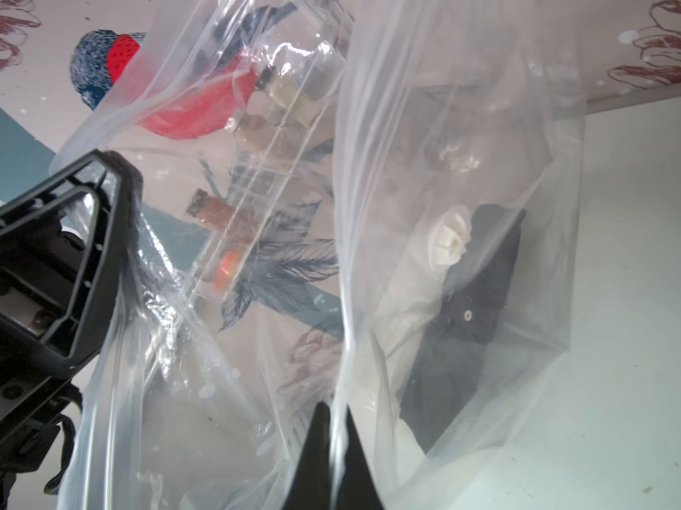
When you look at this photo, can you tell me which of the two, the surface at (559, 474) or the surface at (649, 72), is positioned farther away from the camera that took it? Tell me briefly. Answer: The surface at (649, 72) is further away.
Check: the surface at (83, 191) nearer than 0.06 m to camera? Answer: no
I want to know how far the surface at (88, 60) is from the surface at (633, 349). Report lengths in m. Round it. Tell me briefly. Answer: I get 0.80 m.
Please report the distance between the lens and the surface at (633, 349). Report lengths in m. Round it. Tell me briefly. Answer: Around 0.32 m.
